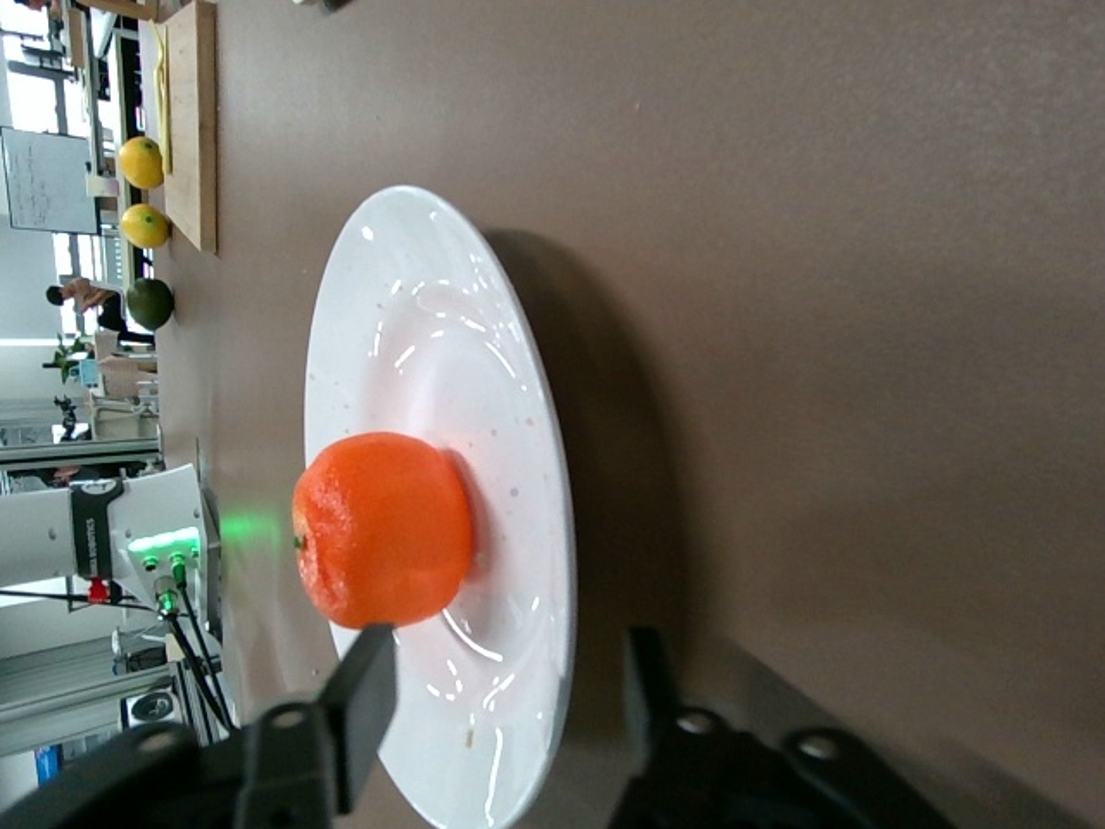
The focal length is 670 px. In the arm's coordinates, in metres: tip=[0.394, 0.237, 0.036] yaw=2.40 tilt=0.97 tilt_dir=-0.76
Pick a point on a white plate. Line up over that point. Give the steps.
White plate: pixel (423, 353)
Spot straight below the gripper: (548, 649)
Gap right in the image ≈ -0.126 m
Gap up in the image ≈ 0.075 m
Image right, in the arm's axes = (cos(yaw), sin(yaw)) = (cos(2.40), sin(2.40)) = (-0.737, 0.675)
Image up, in the arm's axes = (-sin(yaw), cos(yaw)) = (-0.675, -0.737)
Move = gap right × image right + gap up × image up = -0.126 × (-0.737, 0.675) + 0.075 × (-0.675, -0.737) = (0.042, -0.140) m
Goal = tip + move = (0.394, 0.237) + (0.042, -0.140) = (0.436, 0.097) m
Distance to move = √(0.042² + (-0.140)²) = 0.146 m
Lined up before moving (within 0.02 m)? 0.146 ≥ 0.02, so no
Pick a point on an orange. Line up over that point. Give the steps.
Orange: pixel (382, 518)
Spot straight below the gripper: (548, 649)
Gap right in the image ≈ -0.082 m
Gap up in the image ≈ 0.018 m
Image right, in the arm's axes = (cos(yaw), sin(yaw)) = (cos(2.40), sin(2.40)) = (-0.737, 0.675)
Image up, in the arm's axes = (-sin(yaw), cos(yaw)) = (-0.675, -0.737)
Move = gap right × image right + gap up × image up = -0.082 × (-0.737, 0.675) + 0.018 × (-0.675, -0.737) = (0.048, -0.069) m
Goal = tip + move = (0.394, 0.237) + (0.048, -0.069) = (0.442, 0.168) m
Distance to move = √(0.048² + (-0.069)²) = 0.084 m
Lined up before moving (within 0.02 m)? 0.084 ≥ 0.02, so no
